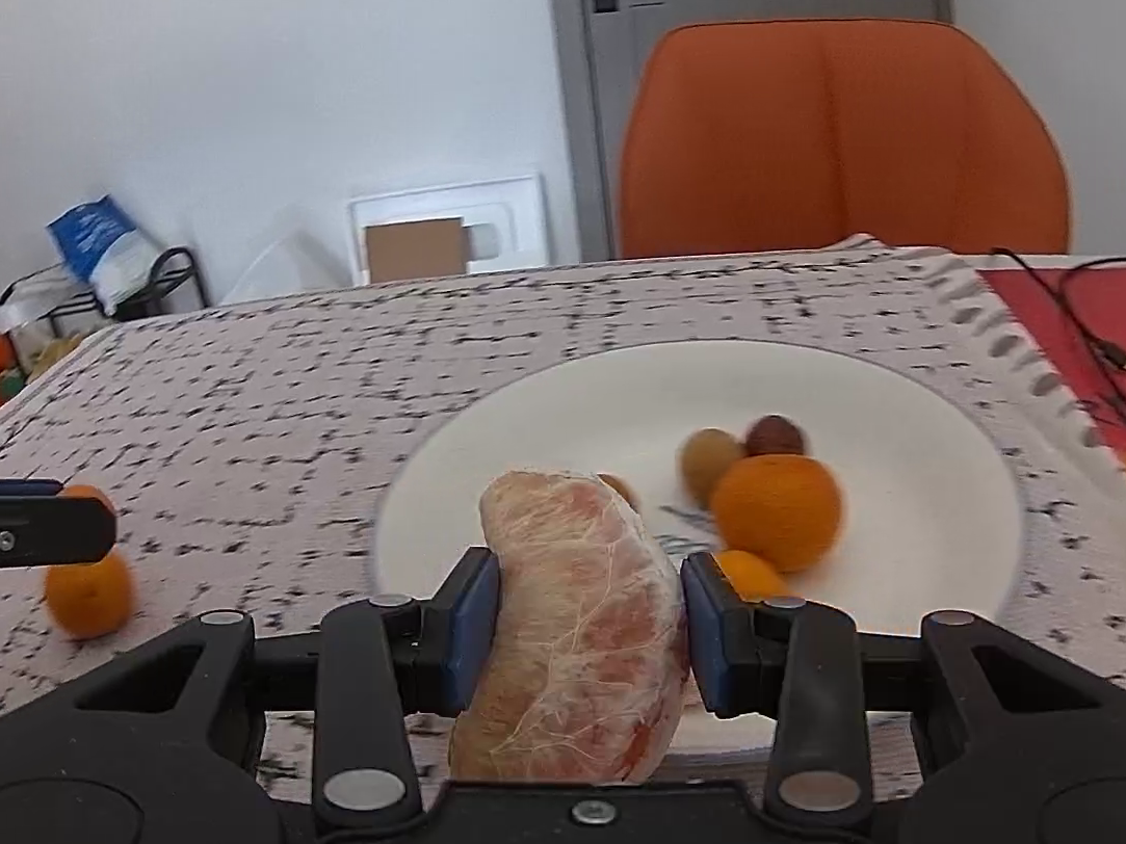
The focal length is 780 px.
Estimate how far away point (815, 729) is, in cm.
6.6
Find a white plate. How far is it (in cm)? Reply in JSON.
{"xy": [933, 536], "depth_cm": 23.1}
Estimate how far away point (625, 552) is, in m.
0.128
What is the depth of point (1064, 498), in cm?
25.5
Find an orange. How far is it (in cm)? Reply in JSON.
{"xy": [777, 508], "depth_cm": 23.0}
